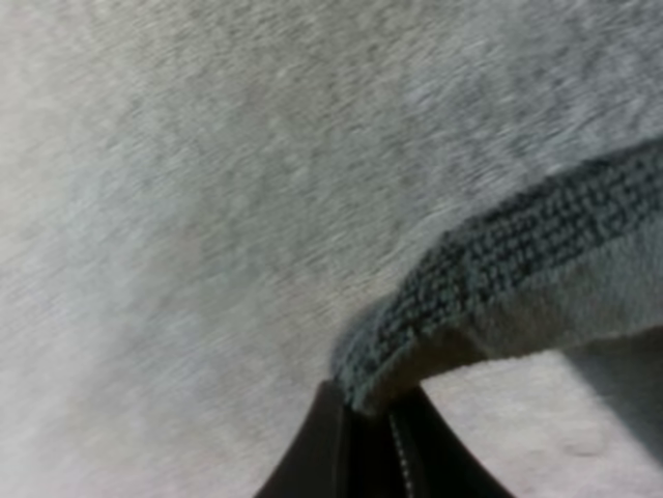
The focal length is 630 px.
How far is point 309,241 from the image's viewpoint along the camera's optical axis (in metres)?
0.210

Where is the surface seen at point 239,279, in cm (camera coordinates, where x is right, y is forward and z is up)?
(-3.7, 22.2, -0.7)

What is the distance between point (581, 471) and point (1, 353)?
0.763ft

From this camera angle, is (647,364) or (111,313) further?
(111,313)

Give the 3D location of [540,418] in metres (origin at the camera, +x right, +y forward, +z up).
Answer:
(0.061, 0.198, -0.049)

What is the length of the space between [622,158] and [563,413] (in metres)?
0.079

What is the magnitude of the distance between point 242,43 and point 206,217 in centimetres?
5.9

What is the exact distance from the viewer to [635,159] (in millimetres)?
168

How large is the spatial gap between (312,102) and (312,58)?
0.042ft

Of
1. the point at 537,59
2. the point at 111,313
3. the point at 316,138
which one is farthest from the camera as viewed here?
the point at 111,313

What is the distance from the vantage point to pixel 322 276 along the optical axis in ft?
0.693

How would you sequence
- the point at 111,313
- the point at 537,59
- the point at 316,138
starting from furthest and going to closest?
the point at 111,313
the point at 316,138
the point at 537,59

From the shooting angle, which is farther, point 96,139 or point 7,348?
point 7,348

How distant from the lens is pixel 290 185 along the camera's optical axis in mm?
207

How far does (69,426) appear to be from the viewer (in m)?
0.268

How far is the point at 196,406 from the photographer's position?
0.795 ft

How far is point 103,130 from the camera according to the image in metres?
0.225

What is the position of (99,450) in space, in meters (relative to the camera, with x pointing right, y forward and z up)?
(-0.102, 0.265, -0.079)

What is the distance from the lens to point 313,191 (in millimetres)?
205

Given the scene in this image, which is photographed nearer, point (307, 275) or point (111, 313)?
point (307, 275)

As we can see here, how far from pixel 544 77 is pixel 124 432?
20.5cm

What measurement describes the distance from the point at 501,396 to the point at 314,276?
0.072 m

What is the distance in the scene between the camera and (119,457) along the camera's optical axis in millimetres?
263
